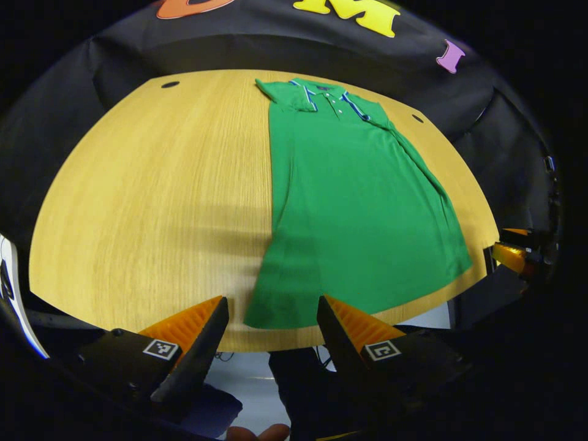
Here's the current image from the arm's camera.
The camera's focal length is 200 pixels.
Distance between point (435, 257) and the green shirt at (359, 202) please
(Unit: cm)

15.0

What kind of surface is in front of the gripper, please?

A light wooden tabletop.

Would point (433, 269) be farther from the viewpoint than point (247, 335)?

Yes

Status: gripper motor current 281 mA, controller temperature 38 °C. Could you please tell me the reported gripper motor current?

The gripper motor current is reported as 281 mA.

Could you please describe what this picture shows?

A green short-sleeved polo shirt is laid out on a light wooden table, with black and orange gripper fingers in the foreground and colourful letters on a black covering behind.

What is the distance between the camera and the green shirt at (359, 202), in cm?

23.1

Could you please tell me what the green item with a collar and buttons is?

A polo shirt.

